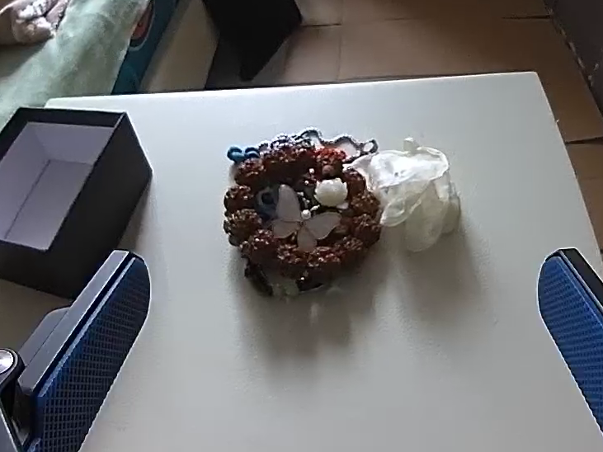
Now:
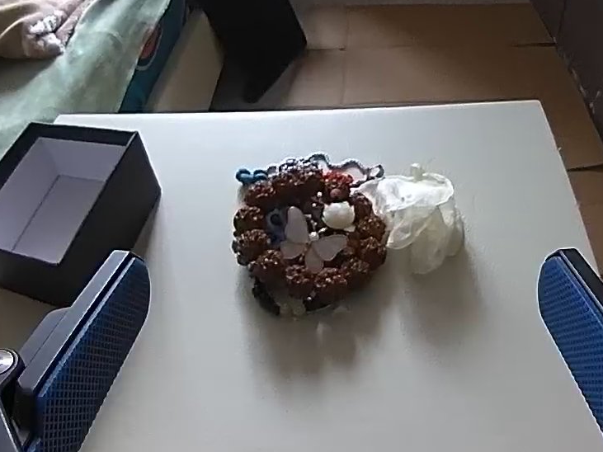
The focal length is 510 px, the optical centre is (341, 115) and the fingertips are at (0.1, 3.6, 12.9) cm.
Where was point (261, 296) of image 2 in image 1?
[253, 277]
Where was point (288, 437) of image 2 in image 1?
[280, 426]
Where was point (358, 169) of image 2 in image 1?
[351, 144]
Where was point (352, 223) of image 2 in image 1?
[345, 200]
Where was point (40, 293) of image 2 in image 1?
[31, 280]
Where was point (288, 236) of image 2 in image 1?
[279, 214]
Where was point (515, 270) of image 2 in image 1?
[512, 246]
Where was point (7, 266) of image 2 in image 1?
out of view
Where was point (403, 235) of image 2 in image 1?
[397, 211]
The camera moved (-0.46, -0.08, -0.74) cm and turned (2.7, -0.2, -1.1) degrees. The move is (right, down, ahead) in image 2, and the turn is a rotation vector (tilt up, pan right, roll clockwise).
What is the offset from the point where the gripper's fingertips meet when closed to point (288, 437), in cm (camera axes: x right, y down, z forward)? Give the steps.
Match in image 1: (280, 426)
Lens distortion: too large to triangulate
Estimated depth ≈ 21.9 cm
Right of the camera ≈ -2.7 cm
Down from the camera ≈ 16.2 cm
Offset = (right, down, depth) - fingertips = (-2.7, 16.2, 21.9) - (0.1, 3.6, 12.9) = (-2.8, 12.6, 9.0) cm
Between the fingers? no
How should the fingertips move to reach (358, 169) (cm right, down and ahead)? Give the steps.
Match in image 1: (351, 144)
Lens distortion: small
With the camera's turn undone = (351, 144) rotated by (-2.7, 0.2, 1.1) degrees = (352, 168)
Disparity in x = 352 - 358 = -6 px, too small to triangulate
Estimated depth ≈ 36.3 cm
Right of the camera = (x - centre x) × depth / focal length = (358 - 341) × 36.3 / 510 = 1.2 cm
Down from the camera = (y - centre y) × depth / focal length = (169 - 115) × 36.3 / 510 = 3.8 cm
Offset = (right, down, depth) - fingertips = (1.2, 3.8, 36.3) - (0.1, 3.6, 12.9) = (1.1, 0.2, 23.4) cm
Between the fingers? no
